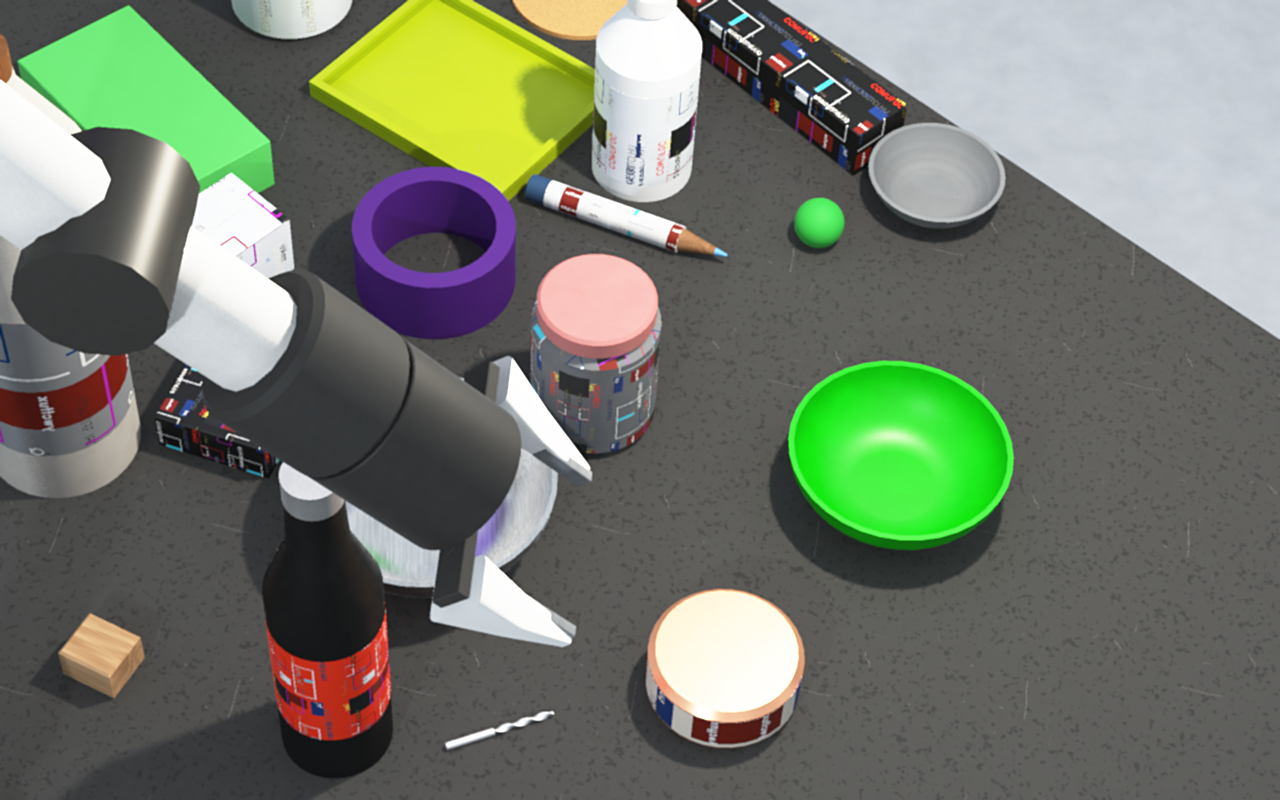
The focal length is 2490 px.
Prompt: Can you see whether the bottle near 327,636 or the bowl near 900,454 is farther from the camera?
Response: The bowl

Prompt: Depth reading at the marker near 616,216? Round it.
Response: 5 ft

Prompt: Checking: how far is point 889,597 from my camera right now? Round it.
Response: 5 ft

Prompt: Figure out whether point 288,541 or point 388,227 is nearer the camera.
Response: Point 288,541

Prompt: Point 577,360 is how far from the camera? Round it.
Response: 5 ft

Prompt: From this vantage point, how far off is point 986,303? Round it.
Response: 5 ft

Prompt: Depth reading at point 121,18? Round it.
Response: 5 ft

